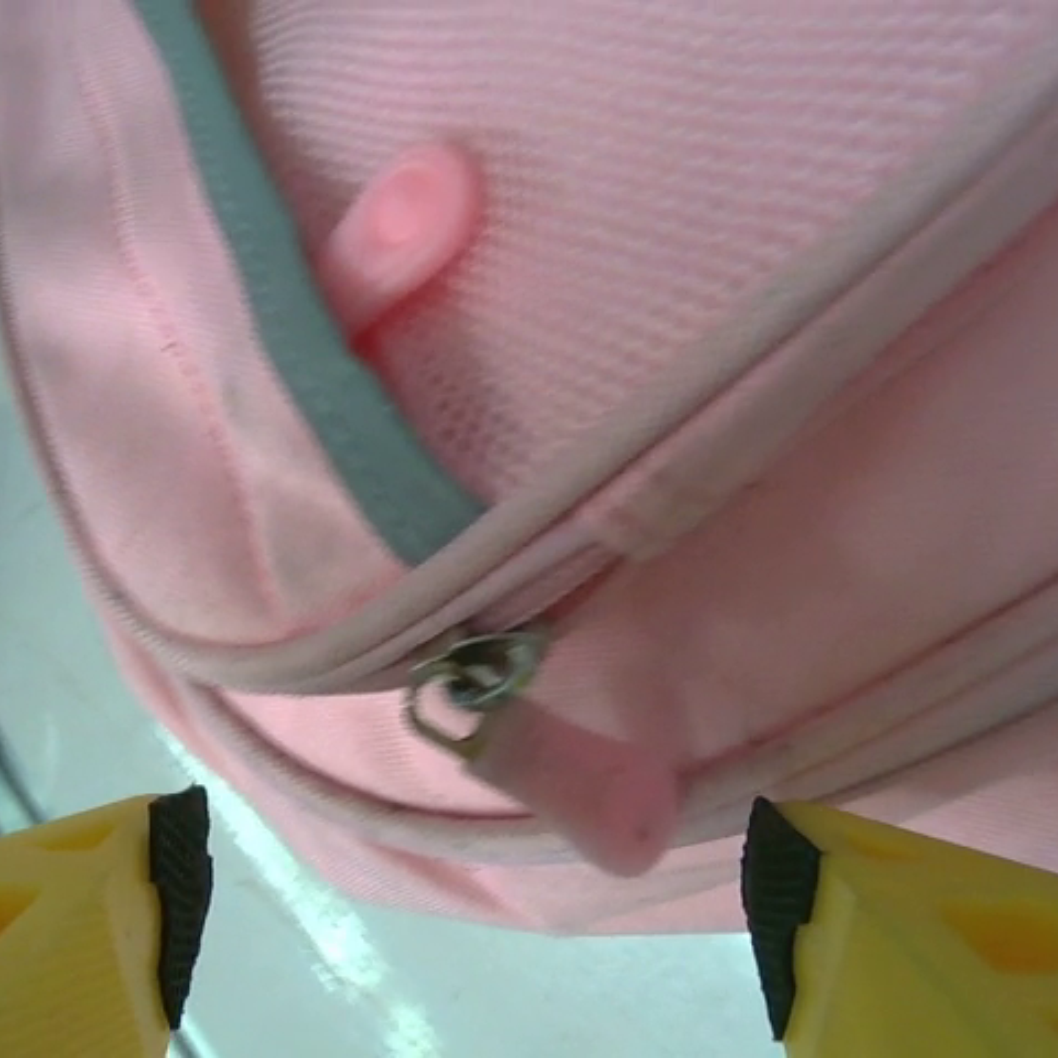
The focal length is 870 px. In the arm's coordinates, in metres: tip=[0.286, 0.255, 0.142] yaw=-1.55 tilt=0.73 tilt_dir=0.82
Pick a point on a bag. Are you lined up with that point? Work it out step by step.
Bag: at (781, 391)
Where the gripper would land if lowered vertically: (570, 789)
Offset right in the picture ≈ 0.029 m
Offset up in the picture ≈ 0.047 m
Picture right, in the arm's axes = (cos(yaw), sin(yaw)) = (cos(-1.55), sin(-1.55)) = (0.021, -1.000)
Picture up, in the arm's axes = (-sin(yaw), cos(yaw)) = (1.000, 0.021)
Move = offset right × picture right + offset up × picture up = 0.029 × (0.021, -1.000) + 0.047 × (1.000, 0.021) = (0.048, -0.028) m
Target = tip + move = (0.286, 0.255) + (0.048, -0.028) = (0.334, 0.227) m
Distance to move = √(0.048² + (-0.028)²) = 0.056 m
Lined up (within 0.02 m)? 0.056 ≥ 0.02, so no
